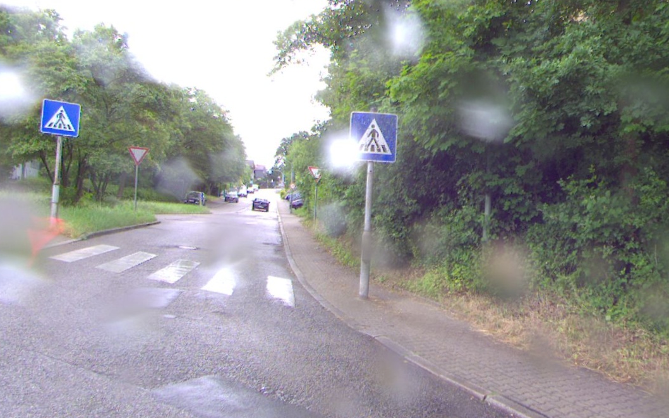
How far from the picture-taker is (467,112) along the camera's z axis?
31.5 ft

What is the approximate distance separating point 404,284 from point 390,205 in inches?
119

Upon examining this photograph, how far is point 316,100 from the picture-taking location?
53699 mm

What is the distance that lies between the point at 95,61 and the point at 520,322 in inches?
643

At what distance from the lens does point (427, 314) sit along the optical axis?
9745mm

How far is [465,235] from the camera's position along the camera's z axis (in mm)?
10698

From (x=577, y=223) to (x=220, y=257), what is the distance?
10284mm

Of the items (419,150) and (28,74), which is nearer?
(419,150)

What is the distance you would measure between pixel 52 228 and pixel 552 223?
1311cm

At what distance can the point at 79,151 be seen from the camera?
22.9 meters

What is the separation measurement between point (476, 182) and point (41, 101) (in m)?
14.0

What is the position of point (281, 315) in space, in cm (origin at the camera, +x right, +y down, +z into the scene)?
(-74, 149, 929)

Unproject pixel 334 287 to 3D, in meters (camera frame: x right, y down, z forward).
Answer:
(0.04, 1.48, 12.33)

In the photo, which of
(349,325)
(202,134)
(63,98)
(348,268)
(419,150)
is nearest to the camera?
(349,325)

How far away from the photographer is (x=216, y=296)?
10316mm

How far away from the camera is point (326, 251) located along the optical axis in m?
20.3

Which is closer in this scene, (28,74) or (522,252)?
(522,252)

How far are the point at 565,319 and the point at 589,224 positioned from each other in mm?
1373

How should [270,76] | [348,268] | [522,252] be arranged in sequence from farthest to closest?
1. [270,76]
2. [348,268]
3. [522,252]

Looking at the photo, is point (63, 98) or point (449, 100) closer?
point (449, 100)

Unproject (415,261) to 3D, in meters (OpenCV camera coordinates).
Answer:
(1.77, 1.08, 13.26)

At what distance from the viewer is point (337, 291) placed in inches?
465

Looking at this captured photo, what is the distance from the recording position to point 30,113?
64.8 ft
